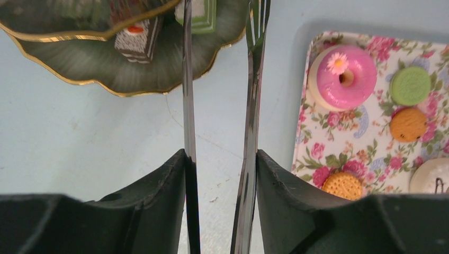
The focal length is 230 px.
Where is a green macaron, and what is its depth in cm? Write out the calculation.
Location: (411, 85)
Edges: (389, 86), (430, 86)
Apparent span = 430 - 389 = 41 px
Physical span: about 4.9 cm
Distance = focal length * physical span / apparent span = 230 * 4.9 / 41 = 27.5 cm
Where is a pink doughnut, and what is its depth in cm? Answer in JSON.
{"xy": [343, 68], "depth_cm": 22.4}
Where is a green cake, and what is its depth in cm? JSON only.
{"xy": [198, 12], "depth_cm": 19.2}
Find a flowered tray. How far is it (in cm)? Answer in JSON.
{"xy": [317, 153], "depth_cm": 27.0}
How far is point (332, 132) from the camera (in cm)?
26.8
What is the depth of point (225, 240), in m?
0.28
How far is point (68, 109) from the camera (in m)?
0.24
